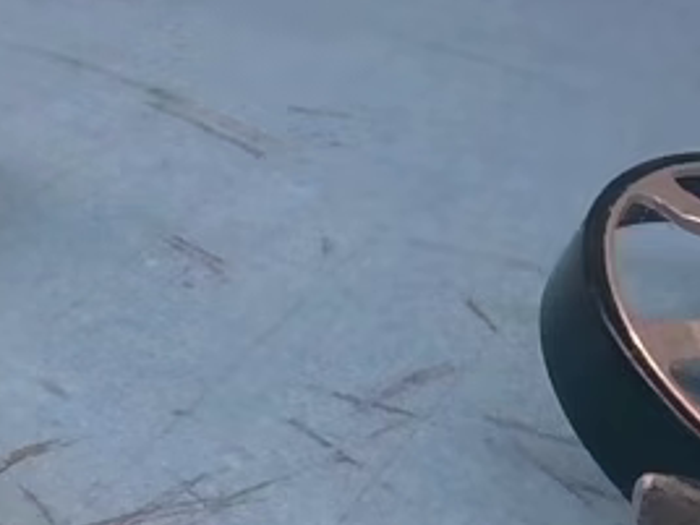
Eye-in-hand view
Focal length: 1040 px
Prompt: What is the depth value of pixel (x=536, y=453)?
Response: Roughly 7.0 inches.

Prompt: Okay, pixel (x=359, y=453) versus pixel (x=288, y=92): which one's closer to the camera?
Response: Pretty sure it's pixel (x=359, y=453).

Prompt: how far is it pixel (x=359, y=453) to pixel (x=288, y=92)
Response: roughly 4.9 inches

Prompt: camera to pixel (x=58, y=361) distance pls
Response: About 7.5 inches.

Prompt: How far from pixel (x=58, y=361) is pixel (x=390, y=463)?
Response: About 2.6 inches.

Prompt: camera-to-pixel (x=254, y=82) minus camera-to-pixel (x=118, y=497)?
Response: Around 4.5 inches, I think.

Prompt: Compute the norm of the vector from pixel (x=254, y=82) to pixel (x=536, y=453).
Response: Somewhere around 5.5 inches.

